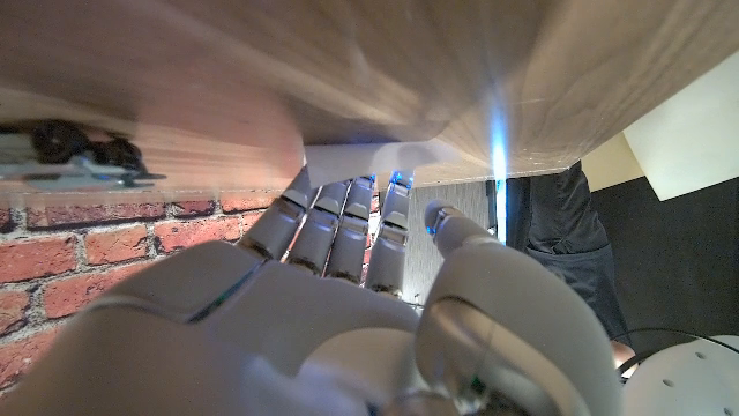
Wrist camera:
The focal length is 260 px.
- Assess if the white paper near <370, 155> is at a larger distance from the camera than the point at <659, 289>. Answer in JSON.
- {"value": false}
